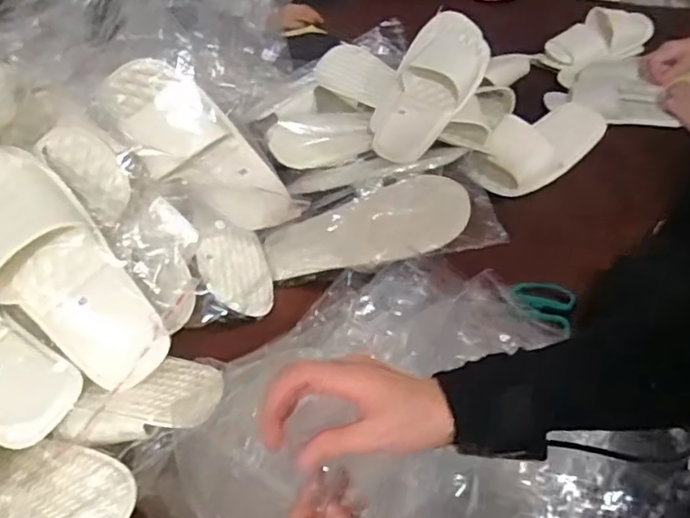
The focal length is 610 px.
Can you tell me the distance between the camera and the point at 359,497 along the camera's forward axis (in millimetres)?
423

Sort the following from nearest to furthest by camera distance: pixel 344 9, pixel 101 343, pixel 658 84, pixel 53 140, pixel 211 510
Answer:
pixel 211 510
pixel 101 343
pixel 53 140
pixel 658 84
pixel 344 9

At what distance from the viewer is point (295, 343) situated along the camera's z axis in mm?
615

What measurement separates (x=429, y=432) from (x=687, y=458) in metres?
0.282

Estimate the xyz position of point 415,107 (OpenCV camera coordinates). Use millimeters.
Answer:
(98, -210, 847)

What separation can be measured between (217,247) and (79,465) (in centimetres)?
28.8

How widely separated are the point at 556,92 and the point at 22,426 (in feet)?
3.253

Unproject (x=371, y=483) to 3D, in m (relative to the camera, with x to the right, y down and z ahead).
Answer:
(0.019, 0.161, 0.431)

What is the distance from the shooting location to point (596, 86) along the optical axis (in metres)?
1.070

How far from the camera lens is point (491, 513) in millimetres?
497

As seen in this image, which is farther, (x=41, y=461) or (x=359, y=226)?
(x=359, y=226)

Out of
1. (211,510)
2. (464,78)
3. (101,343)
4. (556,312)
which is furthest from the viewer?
(464,78)

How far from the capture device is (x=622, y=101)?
3.466 feet

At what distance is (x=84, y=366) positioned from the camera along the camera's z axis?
552 mm

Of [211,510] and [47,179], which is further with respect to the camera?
[47,179]

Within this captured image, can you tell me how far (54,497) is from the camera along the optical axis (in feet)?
1.614

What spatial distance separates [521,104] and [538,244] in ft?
1.211

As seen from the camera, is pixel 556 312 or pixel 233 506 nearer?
pixel 233 506

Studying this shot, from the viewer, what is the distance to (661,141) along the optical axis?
1009mm

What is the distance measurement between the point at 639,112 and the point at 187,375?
0.882 meters

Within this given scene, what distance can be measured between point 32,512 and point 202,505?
0.138 m

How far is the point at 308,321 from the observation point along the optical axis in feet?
2.257

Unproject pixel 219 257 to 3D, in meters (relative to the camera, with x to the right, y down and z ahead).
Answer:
(-0.147, -0.001, 0.706)
